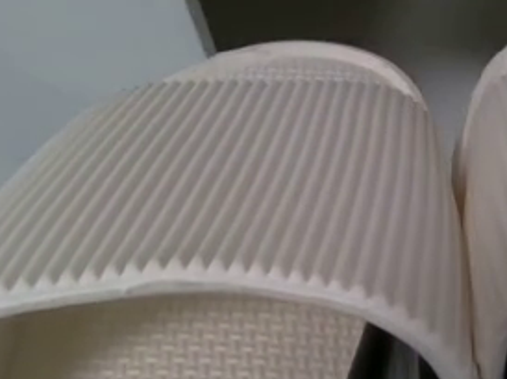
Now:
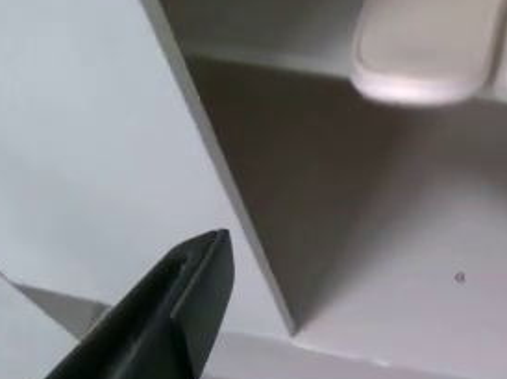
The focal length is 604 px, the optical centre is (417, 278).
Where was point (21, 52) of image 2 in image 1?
out of view
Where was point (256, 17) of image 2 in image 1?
out of view
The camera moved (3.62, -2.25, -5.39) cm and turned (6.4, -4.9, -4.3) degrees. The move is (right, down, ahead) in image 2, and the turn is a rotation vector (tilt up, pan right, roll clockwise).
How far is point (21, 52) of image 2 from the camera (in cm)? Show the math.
Same point in image 1: out of view, so can't triangulate
Depth by eye ≈ 27.2 cm
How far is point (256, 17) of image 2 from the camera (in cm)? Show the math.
Same point in image 1: out of view, so can't triangulate
Depth by eye ≈ 33.5 cm
